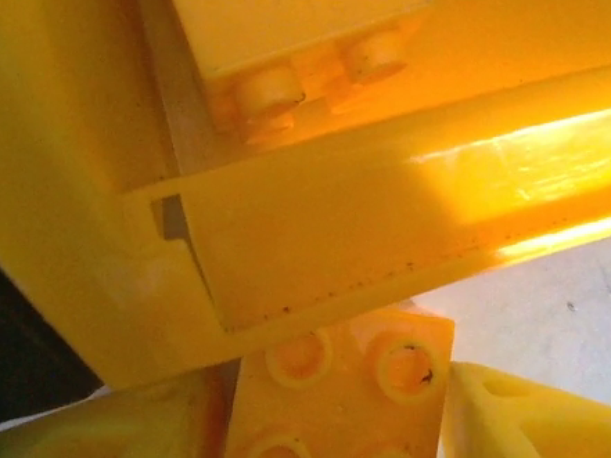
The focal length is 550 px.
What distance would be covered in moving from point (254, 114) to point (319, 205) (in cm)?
2.0

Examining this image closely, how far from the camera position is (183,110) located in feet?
0.306

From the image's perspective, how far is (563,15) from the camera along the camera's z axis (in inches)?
3.97

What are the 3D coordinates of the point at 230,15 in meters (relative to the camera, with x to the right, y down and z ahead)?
(-0.009, -0.025, 0.062)

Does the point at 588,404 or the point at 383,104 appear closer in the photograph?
the point at 588,404

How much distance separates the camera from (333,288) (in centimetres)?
6.3

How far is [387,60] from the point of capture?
0.066 meters

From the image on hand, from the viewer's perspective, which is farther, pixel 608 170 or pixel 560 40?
pixel 560 40

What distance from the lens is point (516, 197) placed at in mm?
63

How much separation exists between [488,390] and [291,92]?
2.03 inches

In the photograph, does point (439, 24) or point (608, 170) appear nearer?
point (608, 170)

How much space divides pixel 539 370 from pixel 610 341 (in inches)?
0.62

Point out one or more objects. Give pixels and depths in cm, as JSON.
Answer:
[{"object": "held yellow brick", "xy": [342, 389], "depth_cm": 8.1}]

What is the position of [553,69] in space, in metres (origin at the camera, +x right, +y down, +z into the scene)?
(0.048, -0.030, 0.101)

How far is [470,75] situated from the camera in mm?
99

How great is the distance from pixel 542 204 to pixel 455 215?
0.012 m

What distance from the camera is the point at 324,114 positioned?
0.317ft

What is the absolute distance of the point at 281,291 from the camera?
0.200 ft
